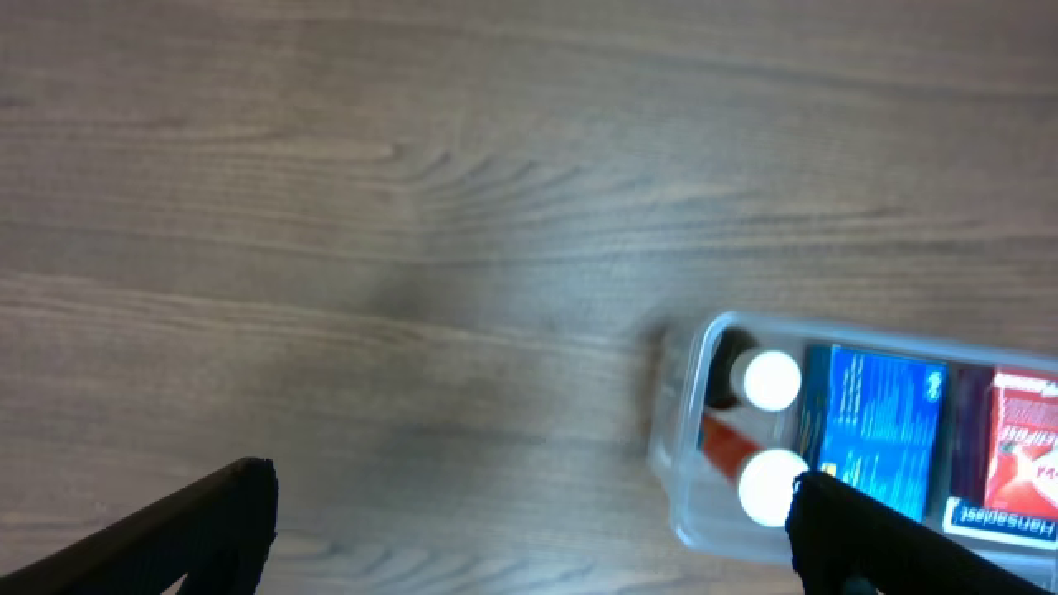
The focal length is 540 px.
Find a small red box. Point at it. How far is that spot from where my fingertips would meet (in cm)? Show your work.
Where the fingertips would meet: at (526, 489), depth ≈ 9.5 cm
Small red box: at (1022, 440), depth ≈ 32.2 cm
Ahead = object depth - fingertip depth = 32.2 - 9.5 = 22.7 cm
Right of the fingertips ≈ 29.8 cm
Down from the fingertips ≈ 5.1 cm
Distance = √(ahead² + right² + down²) = √(22.7² + 29.8² + 5.1²) = 37.8 cm
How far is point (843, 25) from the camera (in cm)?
39.5
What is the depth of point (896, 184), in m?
0.397
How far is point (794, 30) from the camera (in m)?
0.393
